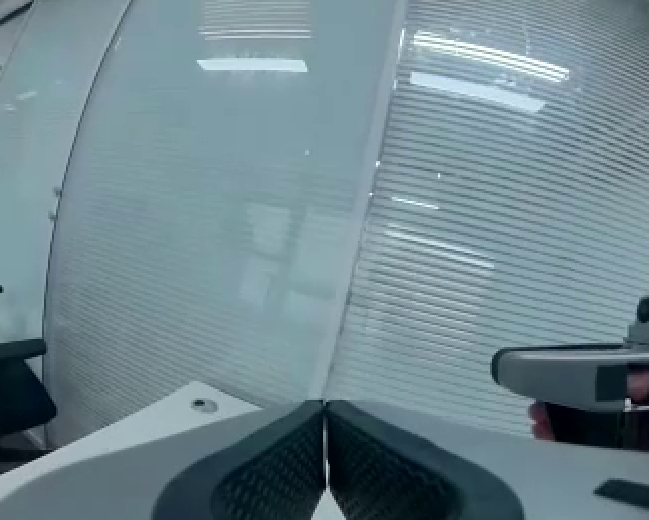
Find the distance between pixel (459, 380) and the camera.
~0.672 m.
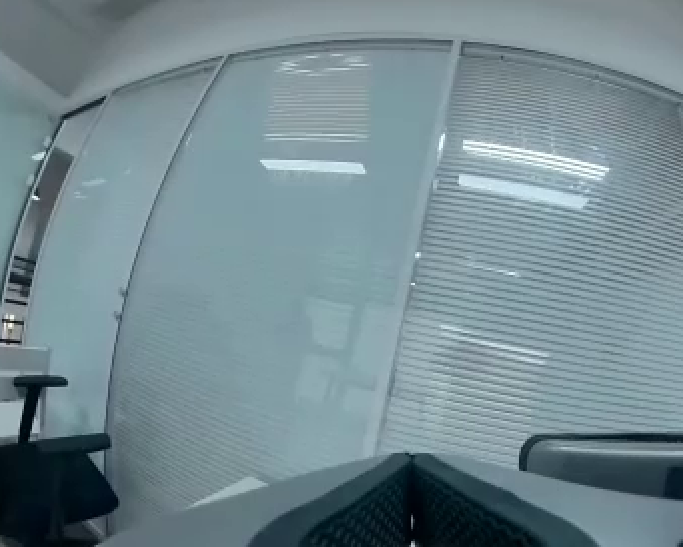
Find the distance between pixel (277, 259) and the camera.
~0.954 m.
